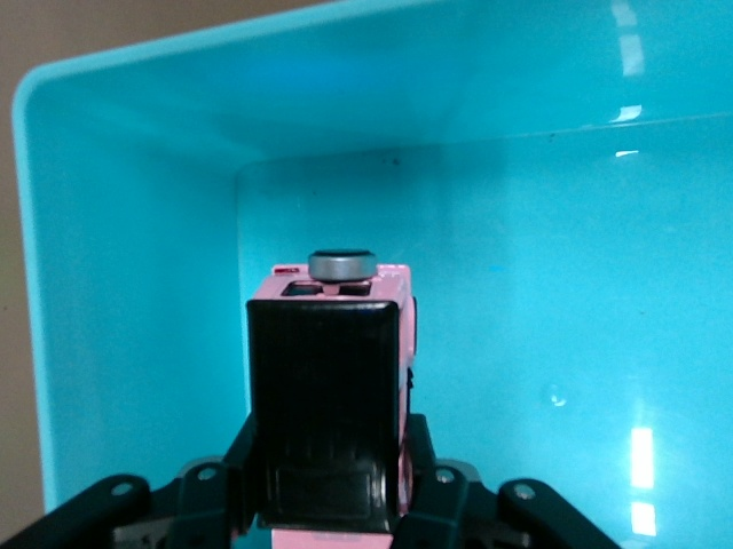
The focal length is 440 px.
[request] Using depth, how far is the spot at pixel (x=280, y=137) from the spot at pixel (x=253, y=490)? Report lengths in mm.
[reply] Around 134 mm.
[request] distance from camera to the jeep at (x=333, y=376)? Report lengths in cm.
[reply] Around 11.8 cm.
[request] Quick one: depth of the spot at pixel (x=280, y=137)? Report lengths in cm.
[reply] Around 18.7 cm.
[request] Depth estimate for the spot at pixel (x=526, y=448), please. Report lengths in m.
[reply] Around 0.190 m.
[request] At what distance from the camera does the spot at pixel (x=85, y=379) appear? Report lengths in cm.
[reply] Around 14.2 cm.
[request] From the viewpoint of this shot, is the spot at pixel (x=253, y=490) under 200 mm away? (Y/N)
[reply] Y.
